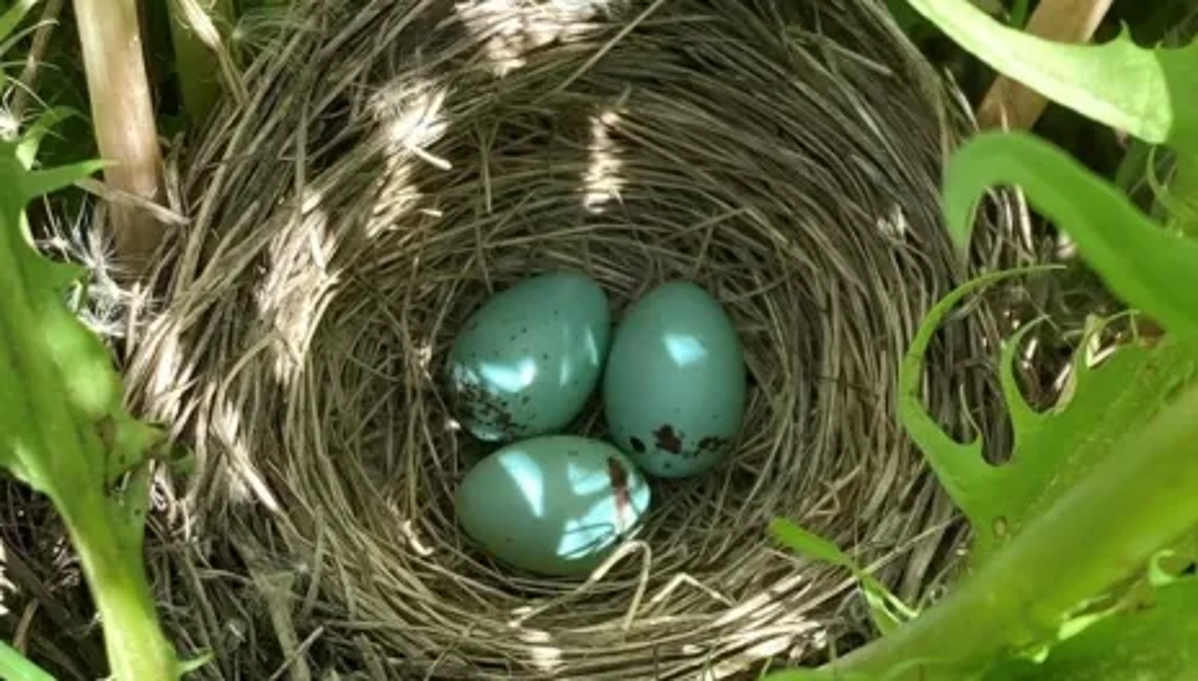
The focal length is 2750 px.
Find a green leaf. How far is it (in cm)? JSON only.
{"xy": [835, 555], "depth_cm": 26.9}
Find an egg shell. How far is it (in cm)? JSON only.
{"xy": [675, 383], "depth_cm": 37.7}
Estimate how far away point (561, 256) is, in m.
0.403
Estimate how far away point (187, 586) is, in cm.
34.7
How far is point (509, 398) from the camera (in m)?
0.383
